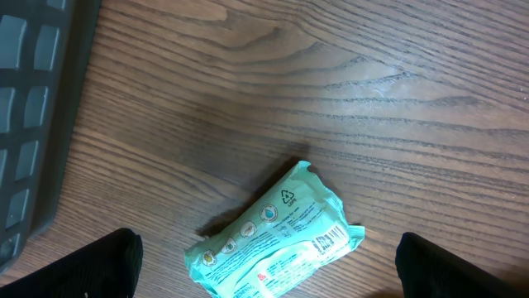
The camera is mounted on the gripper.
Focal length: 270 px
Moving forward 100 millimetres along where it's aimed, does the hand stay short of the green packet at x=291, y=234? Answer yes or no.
no
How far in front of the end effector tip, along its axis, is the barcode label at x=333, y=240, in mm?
That'd be 77 millimetres.
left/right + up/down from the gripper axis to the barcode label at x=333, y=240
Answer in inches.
Move 2.0 inches to the right and 2.9 inches down.
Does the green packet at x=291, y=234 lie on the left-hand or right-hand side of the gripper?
Confirmed: right.
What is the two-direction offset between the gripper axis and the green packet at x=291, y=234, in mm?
The alignment correction needed for the green packet at x=291, y=234 in the gripper's frame is 19 millimetres to the right and 68 millimetres down.
